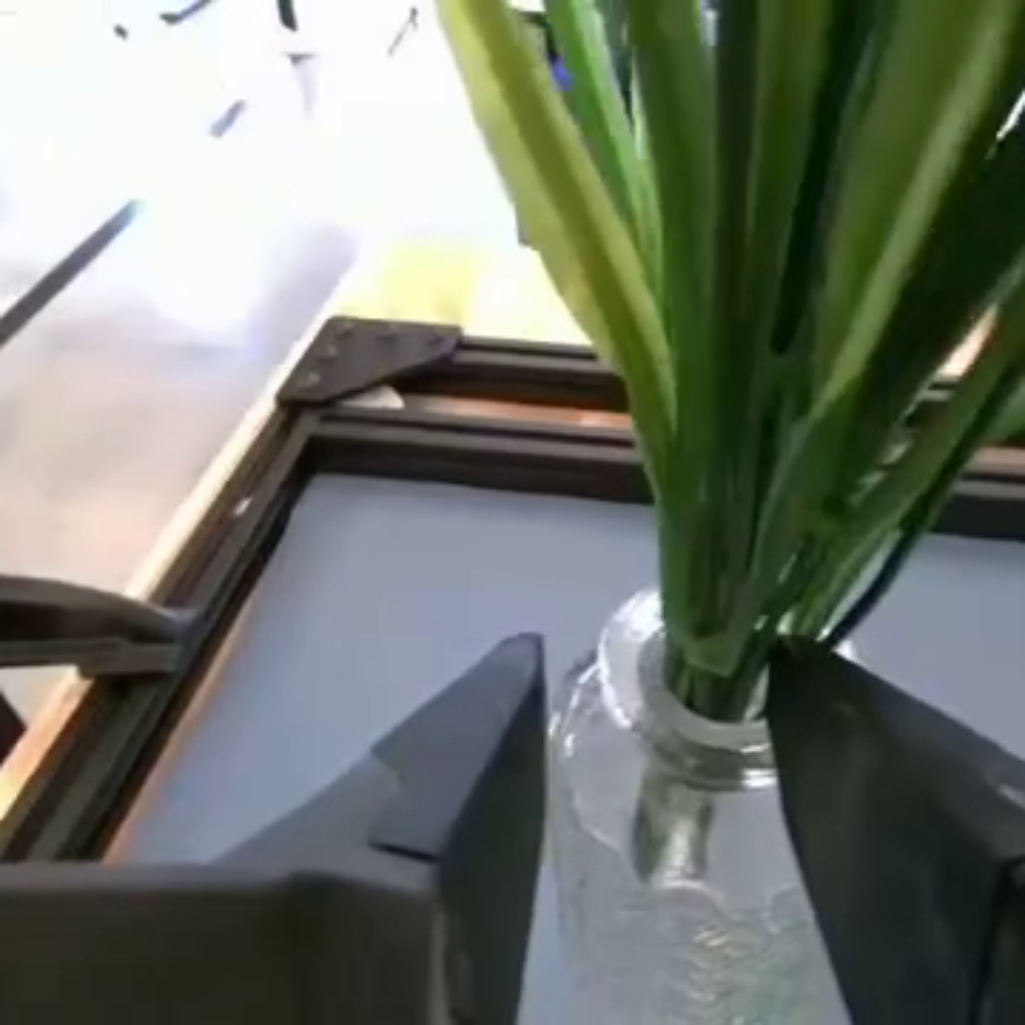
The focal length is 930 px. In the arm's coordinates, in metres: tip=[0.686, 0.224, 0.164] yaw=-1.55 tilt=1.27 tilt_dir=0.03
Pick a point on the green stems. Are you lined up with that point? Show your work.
Green stems: pixel (792, 314)
Where the gripper would land if it went straight down: (658, 682)
Offset right in the picture ~ 0.010 m
Offset up in the picture ~ -0.004 m
Picture right, in the arm's axes = (cos(yaw), sin(yaw)) = (cos(-1.55), sin(-1.55)) = (0.021, -1.000)
Picture up, in the arm's axes = (-sin(yaw), cos(yaw)) = (1.000, 0.021)
Move = offset right * picture right + offset up * picture up = 0.010 * (0.021, -1.000) + (-0.004) * (1.000, 0.021) = (-0.004, -0.010) m
New position = tip + move = (0.686, 0.224) + (-0.004, -0.010) = (0.682, 0.214) m
Length of the move = sqrt((-0.004)**2 + (-0.010)**2) = 0.011 m
Lined up (within 0.02 m)? 0.011 < 0.02, so yes
